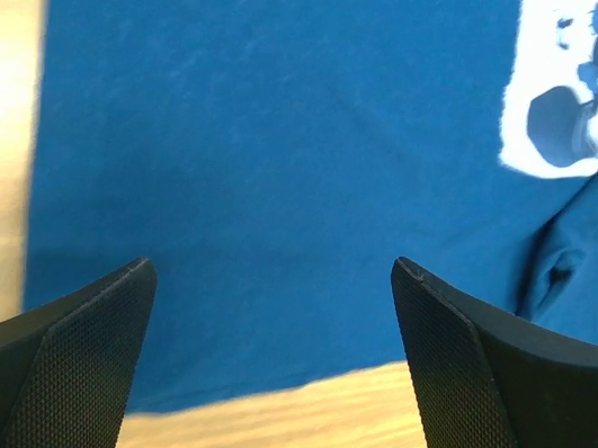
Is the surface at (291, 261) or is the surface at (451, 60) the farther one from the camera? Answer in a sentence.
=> Of the surface at (291, 261) and the surface at (451, 60), the one farther from the camera is the surface at (451, 60).
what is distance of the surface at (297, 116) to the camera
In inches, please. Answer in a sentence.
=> The surface at (297, 116) has a depth from the camera of 8.6 inches.
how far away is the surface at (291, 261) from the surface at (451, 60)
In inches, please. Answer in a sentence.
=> Taking depth into account, the surface at (451, 60) and the surface at (291, 261) are 6.1 inches apart.
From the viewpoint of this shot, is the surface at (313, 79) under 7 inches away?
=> no
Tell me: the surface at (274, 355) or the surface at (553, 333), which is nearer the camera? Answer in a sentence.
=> In the comparison between the surface at (274, 355) and the surface at (553, 333), the closer to the camera is the surface at (553, 333).
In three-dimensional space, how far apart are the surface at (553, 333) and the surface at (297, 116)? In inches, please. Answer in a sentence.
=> The Euclidean distance from the surface at (553, 333) to the surface at (297, 116) measures 6.3 inches.
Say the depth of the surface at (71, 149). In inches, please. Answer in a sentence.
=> Looking through the camera, the surface at (71, 149) is about 6.8 inches away.
